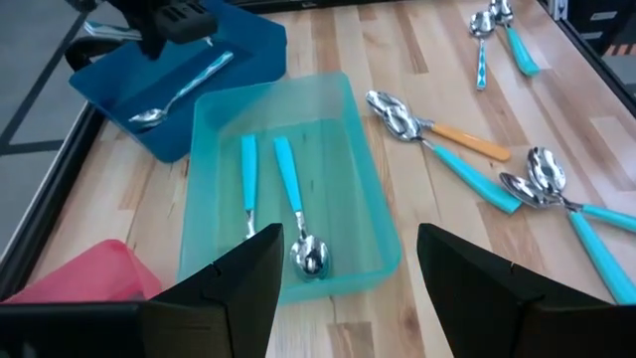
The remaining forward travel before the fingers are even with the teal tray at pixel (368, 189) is 231 millimeters.
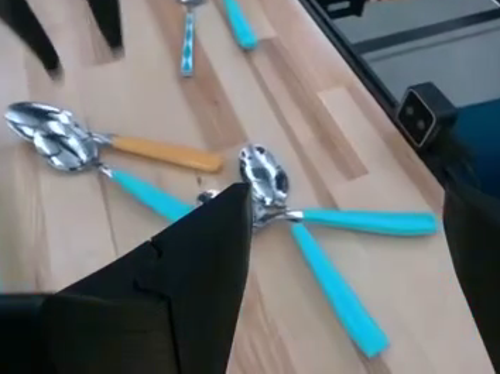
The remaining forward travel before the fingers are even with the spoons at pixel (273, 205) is 229 millimeters.
